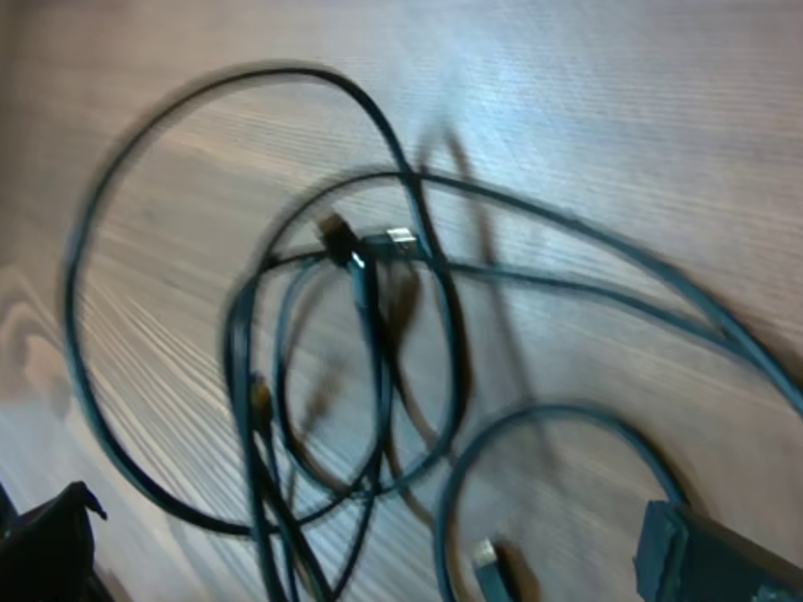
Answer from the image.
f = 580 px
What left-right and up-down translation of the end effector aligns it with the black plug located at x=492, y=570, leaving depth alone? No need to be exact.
5 cm to the right; 12 cm down

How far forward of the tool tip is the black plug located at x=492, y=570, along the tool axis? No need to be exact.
roughly 10 cm

